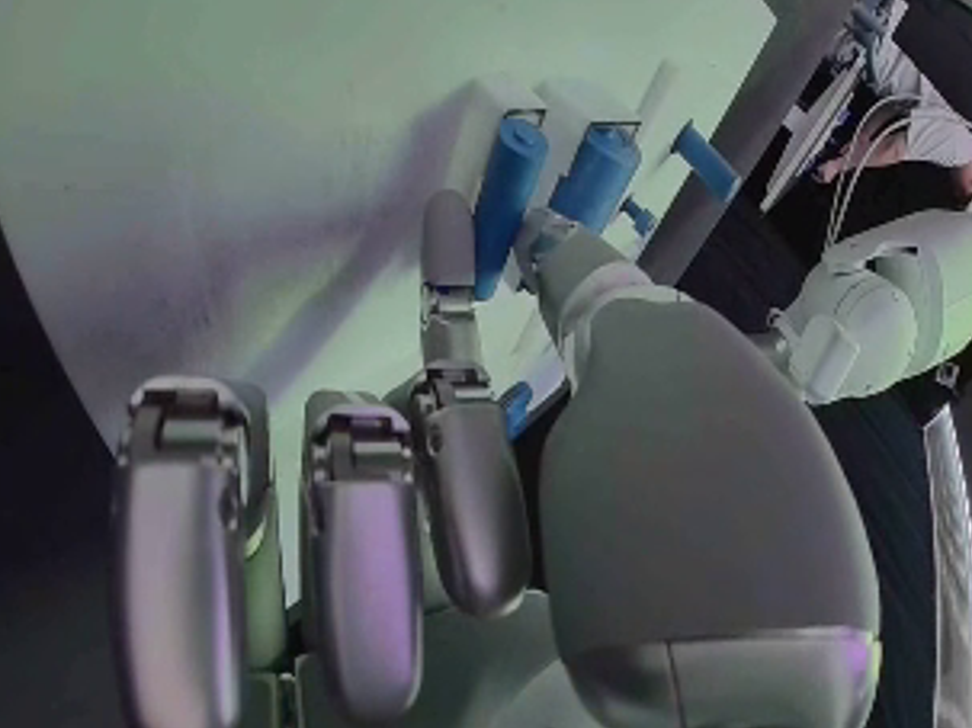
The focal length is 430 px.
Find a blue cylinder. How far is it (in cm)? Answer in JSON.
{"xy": [604, 165], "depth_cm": 13.8}
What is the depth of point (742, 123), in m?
0.38
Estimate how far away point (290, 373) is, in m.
0.13
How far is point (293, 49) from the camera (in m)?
0.07
